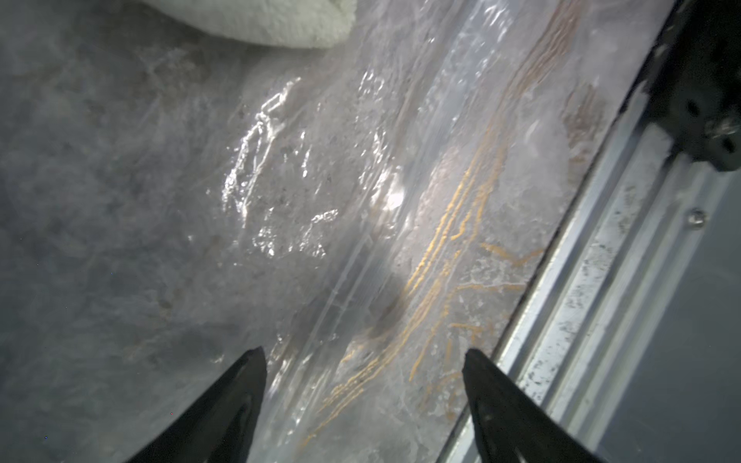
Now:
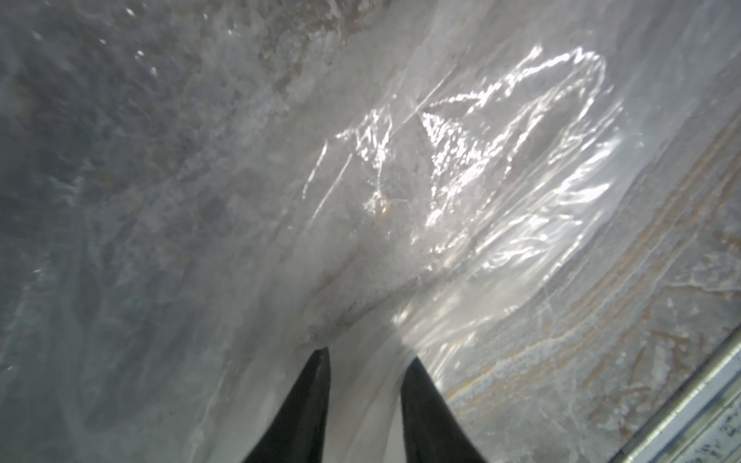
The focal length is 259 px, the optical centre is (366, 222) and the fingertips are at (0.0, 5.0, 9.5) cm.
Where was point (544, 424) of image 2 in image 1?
[383, 420]
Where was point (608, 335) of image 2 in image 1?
[420, 331]
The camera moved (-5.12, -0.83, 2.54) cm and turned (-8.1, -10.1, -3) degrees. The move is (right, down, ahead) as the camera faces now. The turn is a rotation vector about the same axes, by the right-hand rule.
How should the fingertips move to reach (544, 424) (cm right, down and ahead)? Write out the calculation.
Match in image 1: (383, 420)
Lens distortion: small
Corrected for the turn = (383, 420) rotated by (8.1, 10.1, 3) degrees = (417, 373)
Disparity in x = 417 − 544 = -127 px
Pixels from centre = 417 − 366 = 51 px
Depth = (focal length × move right − pixels from centre × move ahead) / disparity = (259 × (-5.12) − 51 × 2.54) / (-127) = (-1326.08 − 129.54) / (-127) = -1455.62 / (-127) = 11.5 cm
Right of the camera ≈ 7.9 cm
Down from the camera ≈ 8.4 cm
From the fingertips = (right, down, depth) − fingertips = (7.9, 8.4, 11.5) − (0.0, 5.0, 9.5) = (7.9, 3.4, 2.0) cm
Is that point where the fingertips would close? no
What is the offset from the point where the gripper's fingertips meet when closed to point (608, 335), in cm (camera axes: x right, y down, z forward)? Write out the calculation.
Match in image 1: (420, 331)
Lens distortion: small
Corrected for the turn = (420, 331) rotated by (8.1, 10.1, 3) degrees = (461, 298)
Disparity in x = 461 − 608 = -147 px
Pixels from centre = 461 − 366 = 95 px
Depth = (focal length × move right − pixels from centre × move ahead) / disparity = (259 × (-5.12) − 95 × 2.54) / (-147) = (-1326.08 − 241.3) / (-147) = -1567.38 / (-147) = 10.7 cm
Right of the camera ≈ 10.0 cm
Down from the camera ≈ 4.4 cm
From the fingertips = (right, down, depth) − fingertips = (10.0, 4.4, 10.7) − (0.0, 5.0, 9.5) = (10.0, -0.6, 1.2) cm
Is that point where the fingertips would close? no
